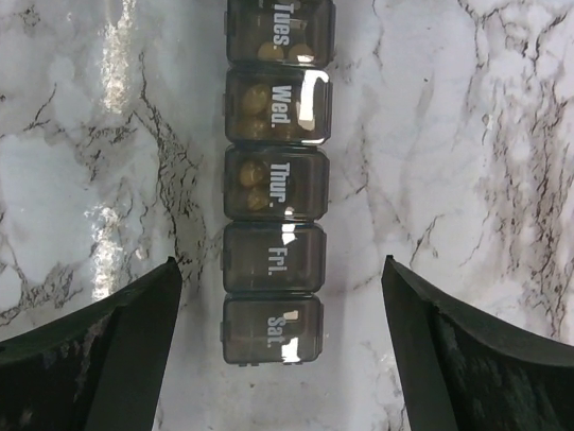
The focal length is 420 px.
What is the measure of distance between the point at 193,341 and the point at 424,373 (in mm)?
112

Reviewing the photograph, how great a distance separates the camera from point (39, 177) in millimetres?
165

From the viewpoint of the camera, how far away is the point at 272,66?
15.1 centimetres

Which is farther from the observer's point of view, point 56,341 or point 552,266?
point 552,266

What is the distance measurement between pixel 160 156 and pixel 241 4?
66mm

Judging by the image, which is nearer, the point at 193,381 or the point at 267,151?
the point at 267,151

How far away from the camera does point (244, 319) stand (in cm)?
16.0

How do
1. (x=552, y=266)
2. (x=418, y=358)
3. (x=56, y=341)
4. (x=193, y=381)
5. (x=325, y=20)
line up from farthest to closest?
1. (x=552, y=266)
2. (x=193, y=381)
3. (x=325, y=20)
4. (x=418, y=358)
5. (x=56, y=341)

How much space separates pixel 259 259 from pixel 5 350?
9.0 centimetres

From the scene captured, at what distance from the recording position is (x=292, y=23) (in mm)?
150

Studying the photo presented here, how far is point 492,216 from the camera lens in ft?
0.644

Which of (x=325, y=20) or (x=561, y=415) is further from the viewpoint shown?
(x=325, y=20)

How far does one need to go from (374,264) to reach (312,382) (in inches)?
2.43

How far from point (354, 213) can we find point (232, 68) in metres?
0.080

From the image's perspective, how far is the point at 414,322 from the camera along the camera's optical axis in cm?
10.8

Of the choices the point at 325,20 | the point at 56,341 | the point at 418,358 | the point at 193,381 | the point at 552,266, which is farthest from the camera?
the point at 552,266

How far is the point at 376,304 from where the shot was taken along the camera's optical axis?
193 mm

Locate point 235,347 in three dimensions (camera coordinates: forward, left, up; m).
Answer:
(0.161, 0.020, -0.051)

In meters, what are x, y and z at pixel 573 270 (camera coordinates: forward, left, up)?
(0.207, -0.146, -0.028)

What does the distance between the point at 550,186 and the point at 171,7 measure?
190 millimetres

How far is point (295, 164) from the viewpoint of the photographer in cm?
15.6

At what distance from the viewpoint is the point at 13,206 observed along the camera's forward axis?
0.165 meters

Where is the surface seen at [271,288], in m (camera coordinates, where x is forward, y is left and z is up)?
(0.160, 0.006, -0.028)
